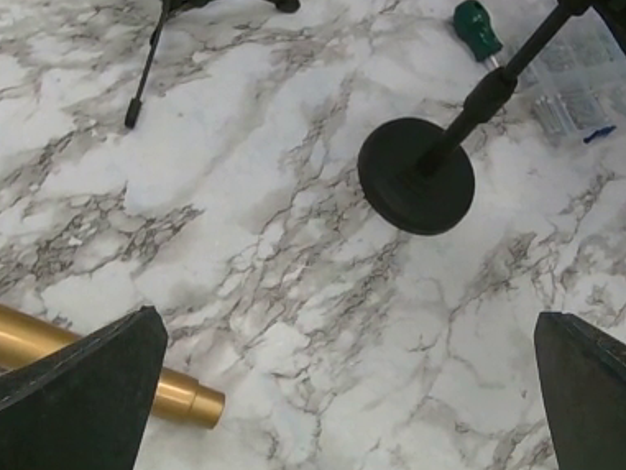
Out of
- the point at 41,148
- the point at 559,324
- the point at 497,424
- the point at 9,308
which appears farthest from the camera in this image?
the point at 497,424

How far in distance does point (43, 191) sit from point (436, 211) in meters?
0.304

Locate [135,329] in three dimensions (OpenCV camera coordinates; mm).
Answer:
(-36, 20, 136)

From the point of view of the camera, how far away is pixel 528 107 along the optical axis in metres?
0.649

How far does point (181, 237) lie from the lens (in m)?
0.483

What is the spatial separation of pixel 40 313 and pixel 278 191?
0.193 metres

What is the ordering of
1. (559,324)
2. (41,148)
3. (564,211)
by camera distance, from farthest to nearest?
1. (564,211)
2. (41,148)
3. (559,324)

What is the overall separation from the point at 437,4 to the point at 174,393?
1.545 feet

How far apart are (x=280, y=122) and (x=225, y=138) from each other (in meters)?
0.050

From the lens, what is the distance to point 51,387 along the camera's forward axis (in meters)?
0.102

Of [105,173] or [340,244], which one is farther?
[340,244]

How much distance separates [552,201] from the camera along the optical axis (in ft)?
2.010

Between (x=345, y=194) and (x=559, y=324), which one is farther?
(x=345, y=194)

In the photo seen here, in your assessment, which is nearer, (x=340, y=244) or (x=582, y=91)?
(x=340, y=244)

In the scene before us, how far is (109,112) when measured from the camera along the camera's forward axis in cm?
50.2

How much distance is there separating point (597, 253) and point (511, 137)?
0.143 metres

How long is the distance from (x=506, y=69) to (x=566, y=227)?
0.235m

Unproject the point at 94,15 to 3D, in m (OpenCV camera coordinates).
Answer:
(-0.171, -0.173, 0.529)

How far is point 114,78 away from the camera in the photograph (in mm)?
514

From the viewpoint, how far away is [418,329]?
51.6cm

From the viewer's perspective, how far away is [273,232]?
19.99 inches

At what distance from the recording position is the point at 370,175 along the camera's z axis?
0.544 m

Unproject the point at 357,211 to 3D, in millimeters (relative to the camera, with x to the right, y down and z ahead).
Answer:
(38, -20, 538)
